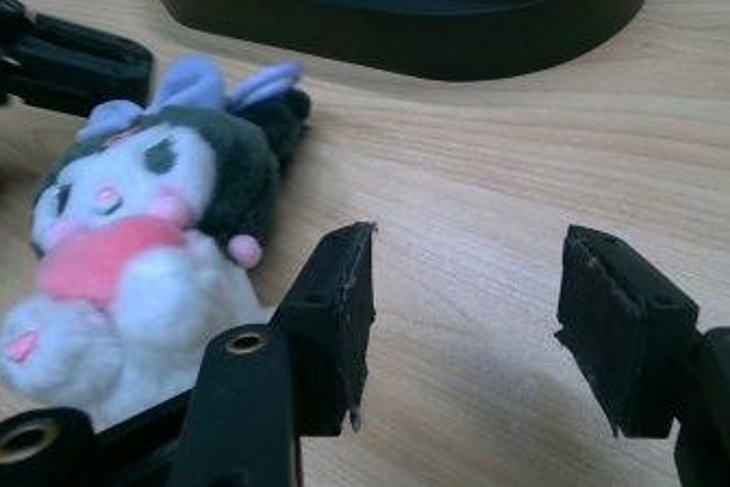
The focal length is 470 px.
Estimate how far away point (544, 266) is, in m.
0.143
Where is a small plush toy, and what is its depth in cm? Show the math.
Position in the image: (153, 207)
Edges: (36, 198), (257, 260)
Size in the image = √((257 - 36)² + (260 - 198)²) = 230 px
Physical size ≈ 6.6 cm
Distance from the camera = focal length · physical size / size in the image = 470 · 6.6 / 230 = 13.5 cm
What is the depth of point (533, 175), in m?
0.164
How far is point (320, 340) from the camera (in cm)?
7.2
